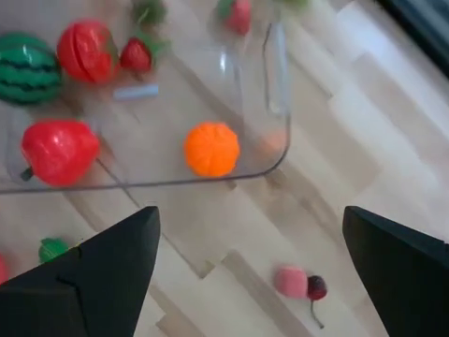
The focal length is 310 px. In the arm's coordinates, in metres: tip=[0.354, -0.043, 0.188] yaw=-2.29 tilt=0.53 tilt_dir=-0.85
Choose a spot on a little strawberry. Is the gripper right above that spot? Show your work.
Little strawberry: pixel (134, 55)
Where the gripper would land: (226, 219)
Gap right in the image ≈ -0.091 m
Gap up in the image ≈ 0.151 m
Image right, in the arm's axes = (cos(yaw), sin(yaw)) = (cos(-2.29), sin(-2.29)) = (-0.659, -0.752)
Image up, in the arm's axes = (-sin(yaw), cos(yaw)) = (0.752, -0.659)
Move = gap right * image right + gap up * image up = -0.091 * (-0.659, -0.752) + 0.151 * (0.752, -0.659) = (0.174, -0.031) m
Target = tip + move = (0.354, -0.043) + (0.174, -0.031) = (0.528, -0.074) m
Length of the move = sqrt(0.174^2 + (-0.031)^2) = 0.177 m
Lined up (within 0.02 m)? 0.177 >= 0.02, so no
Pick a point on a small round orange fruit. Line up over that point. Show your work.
Small round orange fruit: pixel (211, 149)
Where the gripper would land: (226, 219)
Gap right in the image ≈ -0.016 m
Gap up in the image ≈ 0.061 m
Image right, in the arm's axes = (cos(yaw), sin(yaw)) = (cos(-2.29), sin(-2.29)) = (-0.659, -0.752)
Image up, in the arm's axes = (-sin(yaw), cos(yaw)) = (0.752, -0.659)
Move = gap right * image right + gap up * image up = -0.016 * (-0.659, -0.752) + 0.061 * (0.752, -0.659) = (0.056, -0.028) m
Target = tip + move = (0.354, -0.043) + (0.056, -0.028) = (0.410, -0.071) m
Length of the move = sqrt(0.056^2 + (-0.028)^2) = 0.063 m
Lined up already (within 0.02 m)? 0.063 >= 0.02, so no
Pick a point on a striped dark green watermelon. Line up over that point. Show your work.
Striped dark green watermelon: pixel (20, 67)
Where the gripper would land: (226, 219)
Gap right in the image ≈ -0.171 m
Gap up in the image ≈ 0.118 m
Image right, in the arm's axes = (cos(yaw), sin(yaw)) = (cos(-2.29), sin(-2.29)) = (-0.659, -0.752)
Image up, in the arm's axes = (-sin(yaw), cos(yaw)) = (0.752, -0.659)
Move = gap right * image right + gap up * image up = -0.171 * (-0.659, -0.752) + 0.118 * (0.752, -0.659) = (0.201, 0.051) m
Target = tip + move = (0.354, -0.043) + (0.201, 0.051) = (0.555, 0.008) m
Length of the move = sqrt(0.201^2 + 0.051^2) = 0.207 m
Lined up already (within 0.02 m)? 0.207 >= 0.02, so no
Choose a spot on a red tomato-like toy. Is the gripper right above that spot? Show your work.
Red tomato-like toy: pixel (59, 150)
Where the gripper would land: (226, 219)
Gap right in the image ≈ -0.138 m
Gap up in the image ≈ 0.053 m
Image right, in the arm's axes = (cos(yaw), sin(yaw)) = (cos(-2.29), sin(-2.29)) = (-0.659, -0.752)
Image up, in the arm's axes = (-sin(yaw), cos(yaw)) = (0.752, -0.659)
Move = gap right * image right + gap up * image up = -0.138 * (-0.659, -0.752) + 0.053 * (0.752, -0.659) = (0.131, 0.069) m
Target = tip + move = (0.354, -0.043) + (0.131, 0.069) = (0.485, 0.026) m
Length of the move = sqrt(0.131^2 + 0.069^2) = 0.148 m
Lined up (within 0.02 m)? 0.148 >= 0.02, so no
